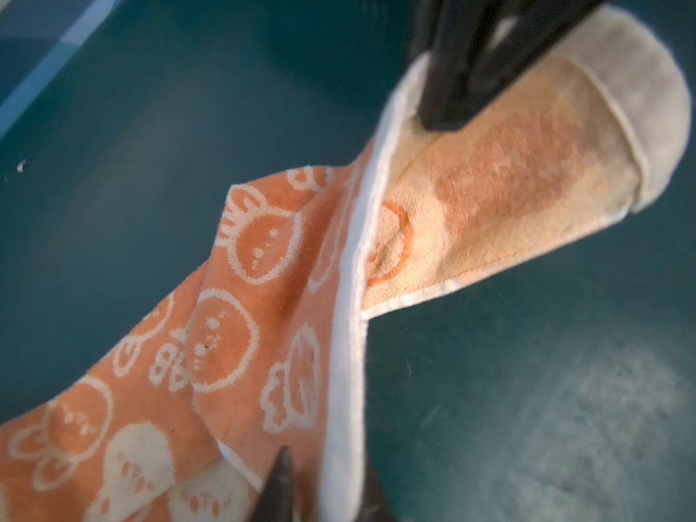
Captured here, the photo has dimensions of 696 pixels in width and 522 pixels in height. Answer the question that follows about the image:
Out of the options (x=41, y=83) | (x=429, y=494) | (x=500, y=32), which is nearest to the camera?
(x=500, y=32)

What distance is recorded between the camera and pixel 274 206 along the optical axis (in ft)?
0.57

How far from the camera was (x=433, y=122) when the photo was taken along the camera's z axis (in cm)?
8.7

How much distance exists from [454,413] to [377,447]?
0.04 meters

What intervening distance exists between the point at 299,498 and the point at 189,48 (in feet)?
1.13

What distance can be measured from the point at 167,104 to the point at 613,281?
33.7 centimetres

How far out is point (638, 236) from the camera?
0.549 ft

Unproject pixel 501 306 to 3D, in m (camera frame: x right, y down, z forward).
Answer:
(0.080, 0.023, 0.163)

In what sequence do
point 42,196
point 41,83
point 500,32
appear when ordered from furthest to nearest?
point 41,83, point 42,196, point 500,32

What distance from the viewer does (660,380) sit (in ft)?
0.48

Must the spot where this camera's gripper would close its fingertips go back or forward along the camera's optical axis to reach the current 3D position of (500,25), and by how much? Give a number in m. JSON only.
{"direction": "back", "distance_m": 0.021}

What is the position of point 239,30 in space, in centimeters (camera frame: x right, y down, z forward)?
(-10.0, -19.6, 26.8)

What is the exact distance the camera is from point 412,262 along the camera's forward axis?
0.16 meters

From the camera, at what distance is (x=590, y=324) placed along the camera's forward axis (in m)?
0.16

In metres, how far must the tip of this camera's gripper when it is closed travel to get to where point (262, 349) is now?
0.07

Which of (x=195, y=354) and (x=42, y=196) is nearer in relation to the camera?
(x=195, y=354)

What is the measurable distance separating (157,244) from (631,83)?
25.2cm

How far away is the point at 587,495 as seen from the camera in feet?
0.44

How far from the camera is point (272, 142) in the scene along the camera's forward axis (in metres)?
0.22

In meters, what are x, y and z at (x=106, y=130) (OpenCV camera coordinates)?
(-0.222, -0.111, 0.251)

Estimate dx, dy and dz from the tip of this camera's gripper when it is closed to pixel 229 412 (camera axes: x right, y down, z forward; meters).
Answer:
(-0.049, 0.015, 0.047)

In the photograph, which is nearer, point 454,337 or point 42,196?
point 454,337

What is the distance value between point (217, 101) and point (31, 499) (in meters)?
0.27

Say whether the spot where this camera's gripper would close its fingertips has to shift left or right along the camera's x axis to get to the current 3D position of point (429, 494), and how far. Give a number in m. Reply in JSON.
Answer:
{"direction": "right", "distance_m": 0.049}

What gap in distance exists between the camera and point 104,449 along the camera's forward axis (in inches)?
5.69

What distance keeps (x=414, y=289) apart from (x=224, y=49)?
0.26 metres

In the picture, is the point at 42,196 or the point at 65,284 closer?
the point at 65,284
